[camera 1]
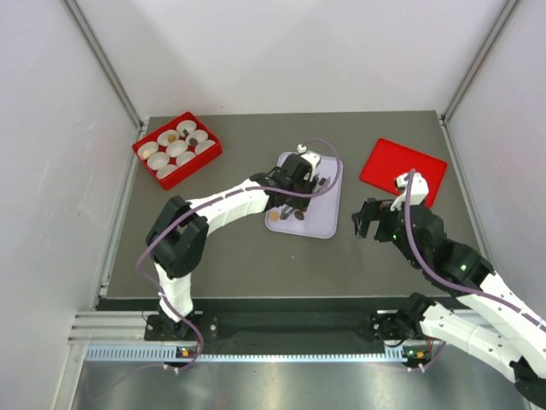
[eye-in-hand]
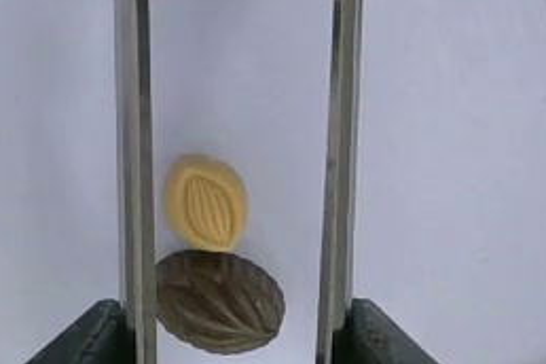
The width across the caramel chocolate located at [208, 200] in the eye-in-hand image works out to 2 cm.
